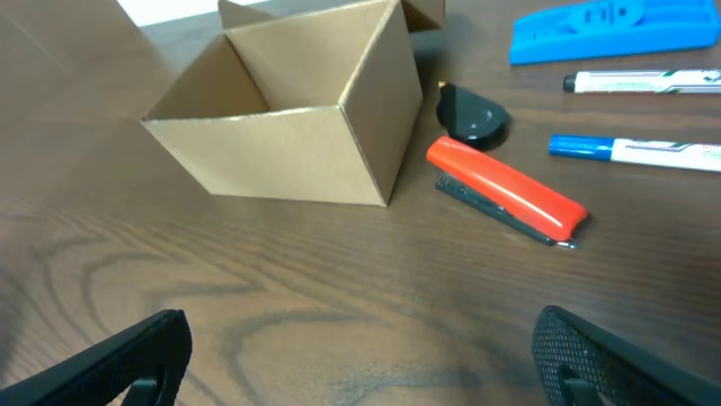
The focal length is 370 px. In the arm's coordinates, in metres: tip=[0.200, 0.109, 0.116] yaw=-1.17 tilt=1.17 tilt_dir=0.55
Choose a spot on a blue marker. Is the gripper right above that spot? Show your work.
Blue marker: at (684, 156)
Going straight down, the gripper lands: below the image
Offset right in the image ≈ 0.168 m
Offset up in the image ≈ 0.129 m
Image right, in the arm's axes = (cos(yaw), sin(yaw)) = (cos(-1.17), sin(-1.17)) = (0.390, -0.921)
Image up, in the arm's axes = (-sin(yaw), cos(yaw)) = (0.921, 0.390)
Move = offset right × image right + offset up × image up = 0.168 × (0.390, -0.921) + 0.129 × (0.921, 0.390) = (0.184, -0.104) m
Target = tip + move = (0.200, 0.109) + (0.184, -0.104) = (0.384, 0.005) m
Length of the move = √(0.184² + (-0.104)²) = 0.211 m
Lined up (within 0.02 m)? 0.211 ≥ 0.02, so no
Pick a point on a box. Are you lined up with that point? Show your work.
Box: at (282, 118)
Going straight down, the gripper lands: below the image
Offset right in the image ≈ -0.061 m
Offset up in the image ≈ 0.156 m
Image right, in the arm's axes = (cos(yaw), sin(yaw)) = (cos(-1.17), sin(-1.17)) = (0.390, -0.921)
Image up, in the arm's axes = (-sin(yaw), cos(yaw)) = (0.921, 0.390)
Move = offset right × image right + offset up × image up = -0.061 × (0.390, -0.921) + 0.156 × (0.921, 0.390) = (0.120, 0.117) m
Target = tip + move = (0.200, 0.109) + (0.120, 0.117) = (0.320, 0.226) m
Length of the move = √(0.120² + 0.117²) = 0.168 m
Lined up (within 0.02 m)? 0.168 ≥ 0.02, so no
